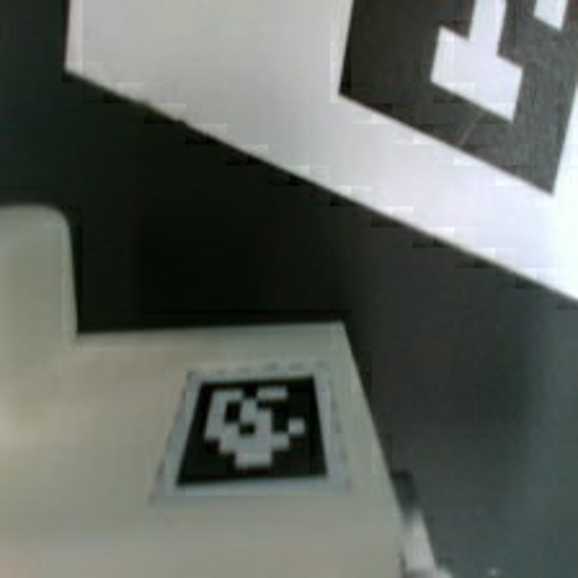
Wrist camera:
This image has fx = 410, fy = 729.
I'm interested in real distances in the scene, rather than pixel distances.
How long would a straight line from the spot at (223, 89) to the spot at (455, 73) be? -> around 0.047 m
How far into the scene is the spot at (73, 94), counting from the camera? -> around 0.080 m
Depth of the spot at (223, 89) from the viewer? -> around 0.081 m
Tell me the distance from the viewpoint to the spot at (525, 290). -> around 0.091 m
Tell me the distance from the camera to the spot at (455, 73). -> around 0.083 m
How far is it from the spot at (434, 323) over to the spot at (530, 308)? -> around 0.021 m
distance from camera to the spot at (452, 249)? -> around 0.088 m
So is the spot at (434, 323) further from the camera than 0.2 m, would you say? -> no
